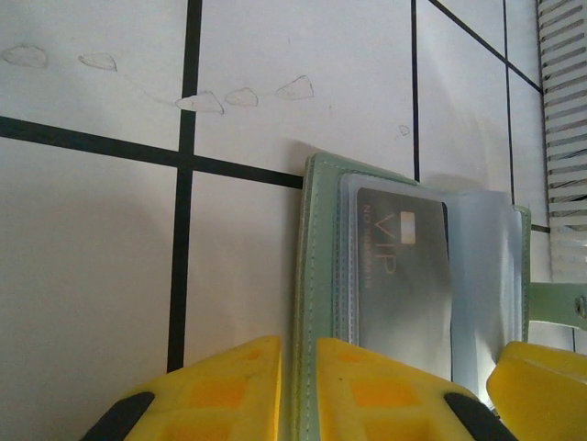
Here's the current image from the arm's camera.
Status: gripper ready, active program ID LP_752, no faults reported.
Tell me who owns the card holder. Can't tell from the photo
From the camera's point of view, is the spot at pixel (462, 129) more than 9.3 centimetres away? Reply YES or NO. YES
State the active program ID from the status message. LP_752
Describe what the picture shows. A yellow gripper is over an open green card holder with a dark VIP card in a clear sleeve, on a white tiled surface with dark lines, beside a white slatted object.
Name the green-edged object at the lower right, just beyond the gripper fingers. An open card holder
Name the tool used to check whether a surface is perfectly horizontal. A spirit level
